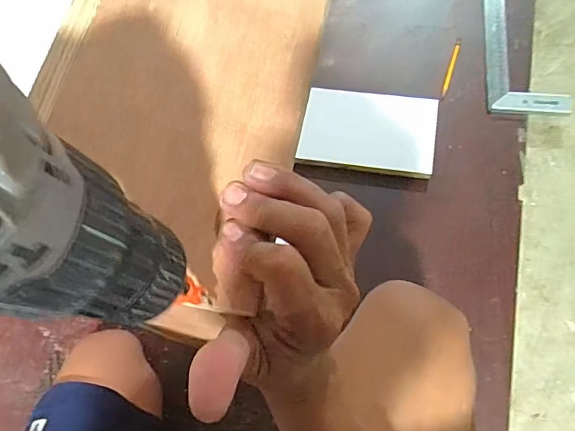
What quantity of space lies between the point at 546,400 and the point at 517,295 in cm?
15.4

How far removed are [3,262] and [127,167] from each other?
169mm

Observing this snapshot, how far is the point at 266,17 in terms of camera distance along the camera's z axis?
0.975 feet

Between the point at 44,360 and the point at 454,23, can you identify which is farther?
the point at 454,23

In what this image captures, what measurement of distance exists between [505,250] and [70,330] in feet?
2.301

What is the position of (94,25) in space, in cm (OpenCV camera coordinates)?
(-11.9, -11.8, 30.2)

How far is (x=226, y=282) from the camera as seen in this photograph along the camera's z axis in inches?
9.40

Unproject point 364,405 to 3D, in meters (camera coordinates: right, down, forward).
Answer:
(0.065, 0.161, 0.413)

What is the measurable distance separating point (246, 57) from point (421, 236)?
0.586 meters

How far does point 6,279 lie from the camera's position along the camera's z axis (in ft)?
0.354

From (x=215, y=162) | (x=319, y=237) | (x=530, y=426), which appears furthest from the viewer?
(x=530, y=426)

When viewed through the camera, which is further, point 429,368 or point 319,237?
point 429,368

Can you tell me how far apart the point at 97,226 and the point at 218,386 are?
0.099m

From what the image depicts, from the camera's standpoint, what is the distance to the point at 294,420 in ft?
0.956

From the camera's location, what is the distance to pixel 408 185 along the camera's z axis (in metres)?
0.824

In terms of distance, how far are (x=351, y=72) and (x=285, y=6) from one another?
2.062 feet

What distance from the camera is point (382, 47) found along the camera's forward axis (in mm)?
919

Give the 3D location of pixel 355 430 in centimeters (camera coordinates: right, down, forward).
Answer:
(4.1, 13.1, 29.7)

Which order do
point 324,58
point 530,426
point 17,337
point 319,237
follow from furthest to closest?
point 324,58 > point 17,337 > point 530,426 > point 319,237

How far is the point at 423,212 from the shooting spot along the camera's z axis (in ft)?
2.653

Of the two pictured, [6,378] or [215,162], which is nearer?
[215,162]

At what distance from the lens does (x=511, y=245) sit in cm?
78.2

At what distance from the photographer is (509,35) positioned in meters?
0.918
